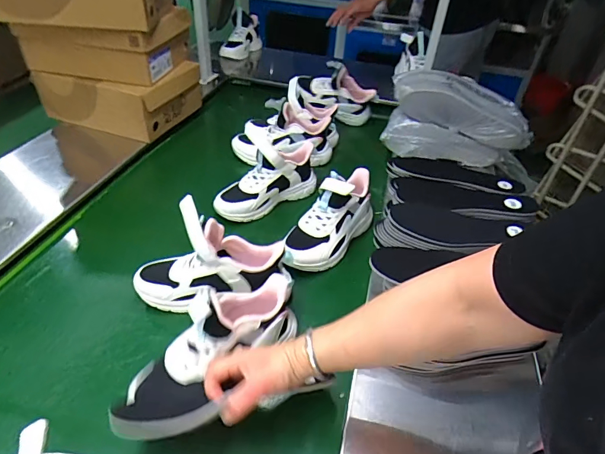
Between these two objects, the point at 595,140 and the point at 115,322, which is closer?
the point at 115,322

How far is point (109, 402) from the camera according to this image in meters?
0.494

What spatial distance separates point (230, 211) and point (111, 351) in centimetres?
31.1

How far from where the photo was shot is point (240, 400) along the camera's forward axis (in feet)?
1.305

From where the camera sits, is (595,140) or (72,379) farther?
(595,140)

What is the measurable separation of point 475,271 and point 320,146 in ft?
2.134

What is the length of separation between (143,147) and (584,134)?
4.668ft

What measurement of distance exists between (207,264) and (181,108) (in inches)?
24.74

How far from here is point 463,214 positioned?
2.235ft

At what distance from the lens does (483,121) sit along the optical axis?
857 millimetres

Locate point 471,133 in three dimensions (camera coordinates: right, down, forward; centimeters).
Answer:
(37.2, -20.5, 87.9)

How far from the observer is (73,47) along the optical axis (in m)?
0.875

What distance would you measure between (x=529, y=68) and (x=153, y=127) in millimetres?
2299

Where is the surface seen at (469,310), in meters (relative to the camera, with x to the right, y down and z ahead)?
(0.141, 0.070, 0.339)

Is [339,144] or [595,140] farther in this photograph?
[595,140]

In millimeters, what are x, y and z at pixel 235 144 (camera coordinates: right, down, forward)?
(-160, -197, 956)

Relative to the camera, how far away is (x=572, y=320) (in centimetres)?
26.4

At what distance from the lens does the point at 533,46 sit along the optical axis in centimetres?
230.5

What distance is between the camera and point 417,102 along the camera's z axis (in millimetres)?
881

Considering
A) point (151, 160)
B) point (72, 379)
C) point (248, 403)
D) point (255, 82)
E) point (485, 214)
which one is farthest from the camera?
point (255, 82)

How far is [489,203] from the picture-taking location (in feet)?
2.319

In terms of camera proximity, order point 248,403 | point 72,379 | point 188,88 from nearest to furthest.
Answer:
1. point 248,403
2. point 72,379
3. point 188,88

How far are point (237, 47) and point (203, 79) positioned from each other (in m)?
0.329
